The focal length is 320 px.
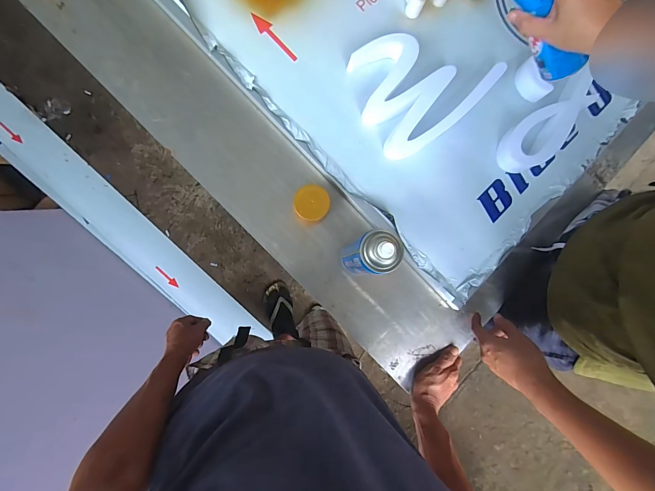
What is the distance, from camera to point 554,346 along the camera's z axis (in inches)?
21.73

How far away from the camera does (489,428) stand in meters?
1.363

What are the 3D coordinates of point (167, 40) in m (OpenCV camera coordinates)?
(-0.292, -0.373, 0.592)

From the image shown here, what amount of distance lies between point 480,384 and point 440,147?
1.201 metres

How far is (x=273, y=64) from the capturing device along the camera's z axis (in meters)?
0.599

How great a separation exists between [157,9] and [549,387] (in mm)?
900

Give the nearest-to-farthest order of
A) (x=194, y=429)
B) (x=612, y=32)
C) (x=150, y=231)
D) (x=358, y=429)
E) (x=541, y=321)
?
(x=358, y=429) → (x=194, y=429) → (x=541, y=321) → (x=612, y=32) → (x=150, y=231)

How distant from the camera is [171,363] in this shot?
53.7cm

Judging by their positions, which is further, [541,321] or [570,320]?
[541,321]

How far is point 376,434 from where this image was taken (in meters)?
0.299

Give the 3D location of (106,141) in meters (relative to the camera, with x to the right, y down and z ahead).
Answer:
(-0.905, -0.427, 1.330)

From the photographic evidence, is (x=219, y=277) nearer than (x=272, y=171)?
No

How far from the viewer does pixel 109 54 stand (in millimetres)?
595

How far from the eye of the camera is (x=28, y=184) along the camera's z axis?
4.151 ft

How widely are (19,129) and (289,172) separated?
1336 mm

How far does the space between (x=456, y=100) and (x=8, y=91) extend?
5.494 ft

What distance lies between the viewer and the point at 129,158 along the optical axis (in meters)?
1.329

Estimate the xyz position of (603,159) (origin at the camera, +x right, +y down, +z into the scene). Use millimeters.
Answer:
(578, -181, 679)

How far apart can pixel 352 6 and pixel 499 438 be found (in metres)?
1.650

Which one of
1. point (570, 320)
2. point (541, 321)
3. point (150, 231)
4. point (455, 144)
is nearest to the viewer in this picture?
point (570, 320)

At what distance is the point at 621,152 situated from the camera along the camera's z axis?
0.681 m

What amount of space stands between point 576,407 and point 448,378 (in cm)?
18.9
